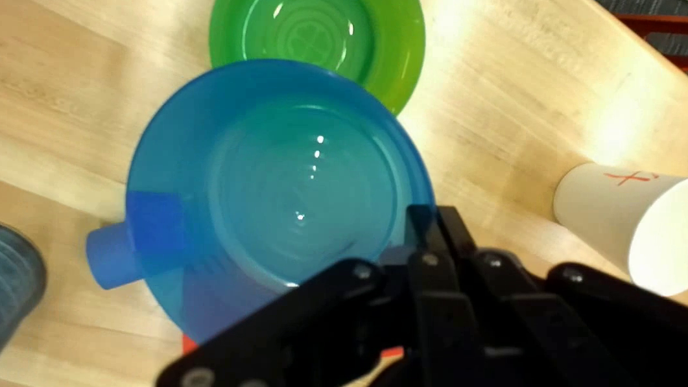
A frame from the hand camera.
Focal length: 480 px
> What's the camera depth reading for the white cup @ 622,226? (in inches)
12.0
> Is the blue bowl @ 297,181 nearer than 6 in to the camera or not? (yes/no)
No.
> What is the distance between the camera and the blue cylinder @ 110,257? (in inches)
11.3
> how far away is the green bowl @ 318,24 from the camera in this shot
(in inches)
11.7
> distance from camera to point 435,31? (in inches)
12.5
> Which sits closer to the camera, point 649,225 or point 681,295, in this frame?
point 649,225
